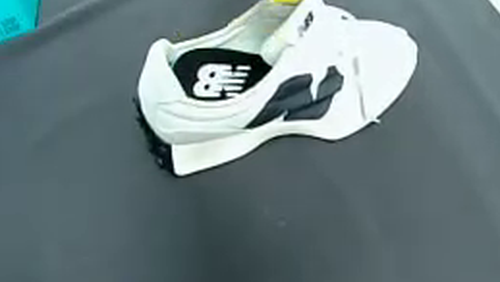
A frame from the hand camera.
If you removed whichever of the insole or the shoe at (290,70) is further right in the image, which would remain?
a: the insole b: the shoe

a

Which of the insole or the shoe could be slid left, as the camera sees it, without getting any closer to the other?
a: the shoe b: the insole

b

